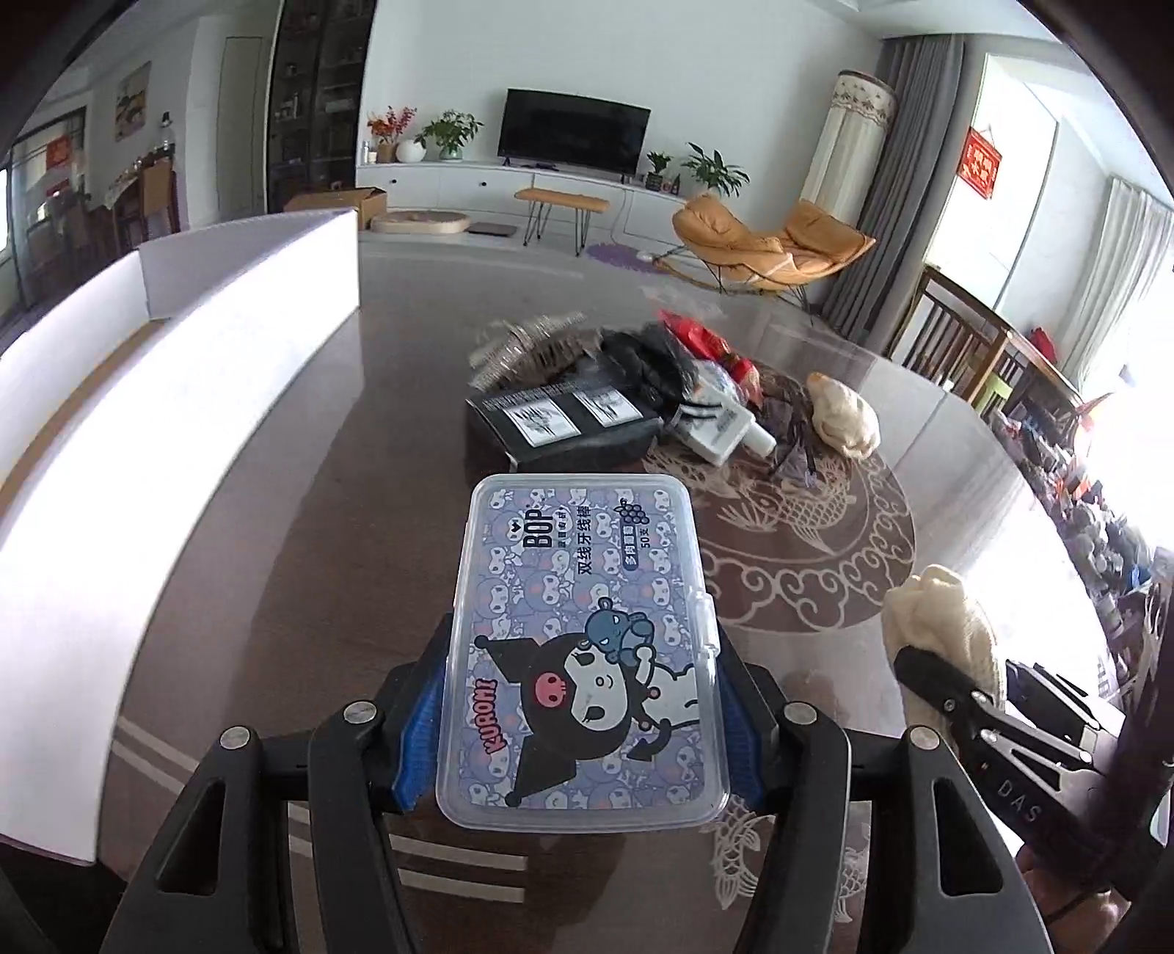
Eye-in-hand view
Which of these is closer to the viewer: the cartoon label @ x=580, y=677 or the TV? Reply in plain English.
I'd say the cartoon label.

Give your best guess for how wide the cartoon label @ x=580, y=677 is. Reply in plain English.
Just about 5 cm.

